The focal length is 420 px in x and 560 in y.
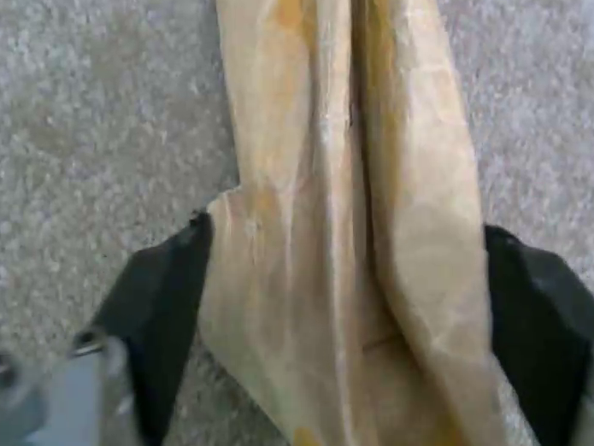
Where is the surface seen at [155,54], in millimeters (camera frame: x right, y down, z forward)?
(-46, -41, 135)

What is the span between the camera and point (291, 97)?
11.6cm

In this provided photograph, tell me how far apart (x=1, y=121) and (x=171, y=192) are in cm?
4.9

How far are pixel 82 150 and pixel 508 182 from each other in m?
0.156

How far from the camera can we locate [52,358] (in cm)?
11.0

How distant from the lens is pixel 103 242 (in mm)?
119

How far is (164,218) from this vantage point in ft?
0.412

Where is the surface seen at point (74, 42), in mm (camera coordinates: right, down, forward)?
(-68, -41, 128)

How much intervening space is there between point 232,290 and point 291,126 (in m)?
0.037

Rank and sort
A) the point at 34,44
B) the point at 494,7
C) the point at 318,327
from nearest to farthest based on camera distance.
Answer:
1. the point at 318,327
2. the point at 34,44
3. the point at 494,7

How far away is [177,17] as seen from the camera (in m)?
0.140

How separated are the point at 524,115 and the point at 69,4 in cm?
17.6

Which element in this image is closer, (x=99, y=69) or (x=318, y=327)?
(x=318, y=327)

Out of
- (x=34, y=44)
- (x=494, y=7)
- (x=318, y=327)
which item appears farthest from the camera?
(x=494, y=7)

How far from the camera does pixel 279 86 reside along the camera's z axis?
11.7 centimetres

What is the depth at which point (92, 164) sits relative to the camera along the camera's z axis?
123 mm

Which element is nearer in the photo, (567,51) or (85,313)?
(85,313)

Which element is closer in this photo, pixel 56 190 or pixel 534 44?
pixel 56 190

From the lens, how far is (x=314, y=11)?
116mm

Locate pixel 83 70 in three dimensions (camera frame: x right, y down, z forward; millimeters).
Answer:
(-65, -35, 128)

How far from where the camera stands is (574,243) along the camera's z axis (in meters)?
0.172
